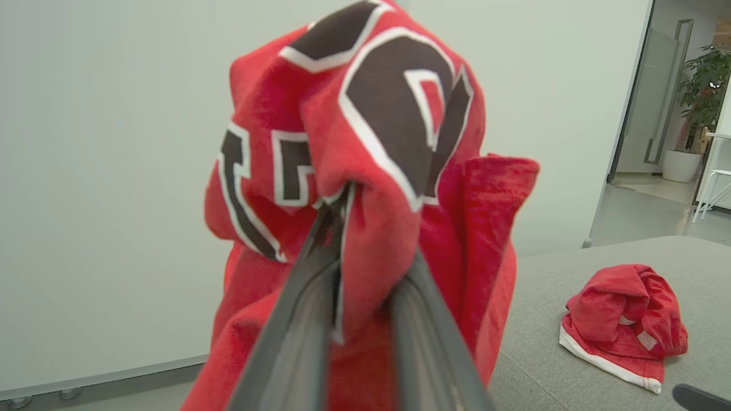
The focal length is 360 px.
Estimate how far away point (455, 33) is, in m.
0.86
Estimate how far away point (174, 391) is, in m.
0.76
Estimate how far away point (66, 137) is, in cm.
56.9
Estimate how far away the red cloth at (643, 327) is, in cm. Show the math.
Real size ≈ 14.6 cm
Edge pixels: (579, 293), (687, 350)
Size in pixels = √((687 - 579)² + (350 - 293)²) = 122 px
Distance = focal length × real size / size in pixels = 360 × 14.6 / 122 = 43.1 cm
